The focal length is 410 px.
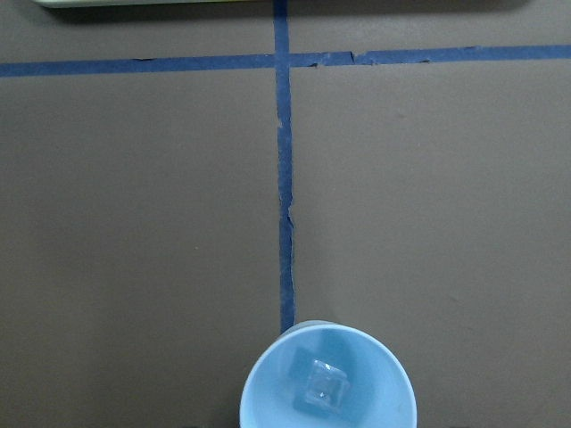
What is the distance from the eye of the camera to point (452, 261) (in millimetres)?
268

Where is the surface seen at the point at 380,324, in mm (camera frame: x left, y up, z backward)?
(-60, -72, -264)

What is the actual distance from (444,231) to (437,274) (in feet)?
0.09

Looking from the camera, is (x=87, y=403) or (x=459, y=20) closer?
(x=87, y=403)

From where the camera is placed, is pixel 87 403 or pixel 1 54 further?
pixel 1 54

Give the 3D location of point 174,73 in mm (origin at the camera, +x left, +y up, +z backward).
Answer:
(77, 95, -283)

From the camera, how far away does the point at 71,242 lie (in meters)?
0.27

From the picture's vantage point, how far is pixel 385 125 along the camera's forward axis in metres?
0.28

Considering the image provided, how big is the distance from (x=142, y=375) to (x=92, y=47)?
22.4 centimetres

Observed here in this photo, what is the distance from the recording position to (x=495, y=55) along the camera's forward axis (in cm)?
28.1

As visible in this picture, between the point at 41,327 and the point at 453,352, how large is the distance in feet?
0.87

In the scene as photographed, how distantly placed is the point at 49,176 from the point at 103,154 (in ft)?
0.13

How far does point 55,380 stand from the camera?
263 millimetres

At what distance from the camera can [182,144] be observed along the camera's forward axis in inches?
10.93

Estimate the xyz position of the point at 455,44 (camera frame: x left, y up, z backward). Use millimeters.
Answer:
(-116, 116, -282)

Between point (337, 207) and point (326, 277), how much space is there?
0.153 feet

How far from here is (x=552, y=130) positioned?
0.28 metres

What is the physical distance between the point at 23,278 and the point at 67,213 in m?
0.05

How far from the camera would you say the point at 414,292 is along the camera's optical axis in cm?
26.6

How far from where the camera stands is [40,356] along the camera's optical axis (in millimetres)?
265

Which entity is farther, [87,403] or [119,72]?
[119,72]
